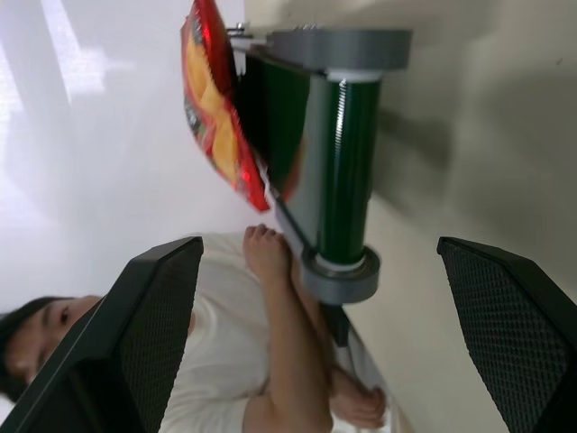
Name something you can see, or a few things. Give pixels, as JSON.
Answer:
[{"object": "bag", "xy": [213, 107]}]

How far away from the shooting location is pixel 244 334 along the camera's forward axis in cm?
68.3

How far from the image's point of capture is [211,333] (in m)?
0.662

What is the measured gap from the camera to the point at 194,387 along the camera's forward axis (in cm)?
61.2

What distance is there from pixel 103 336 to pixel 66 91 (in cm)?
87.8

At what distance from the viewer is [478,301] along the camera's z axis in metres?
0.083

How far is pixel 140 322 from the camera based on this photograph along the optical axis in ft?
0.215

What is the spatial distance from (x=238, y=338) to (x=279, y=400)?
142mm

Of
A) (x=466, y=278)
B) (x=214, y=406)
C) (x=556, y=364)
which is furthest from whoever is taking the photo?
(x=214, y=406)

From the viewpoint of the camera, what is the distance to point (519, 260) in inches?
2.93

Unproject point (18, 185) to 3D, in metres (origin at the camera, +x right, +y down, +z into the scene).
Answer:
(-0.619, -0.076, 0.805)

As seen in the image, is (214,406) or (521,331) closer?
(521,331)

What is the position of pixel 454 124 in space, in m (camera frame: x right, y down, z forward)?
(0.078, -0.044, 0.166)

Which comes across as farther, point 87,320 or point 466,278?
point 466,278

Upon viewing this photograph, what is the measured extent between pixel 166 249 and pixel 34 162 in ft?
2.967

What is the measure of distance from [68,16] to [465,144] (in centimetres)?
82.6

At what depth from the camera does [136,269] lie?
0.072 m

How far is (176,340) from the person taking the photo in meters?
0.080
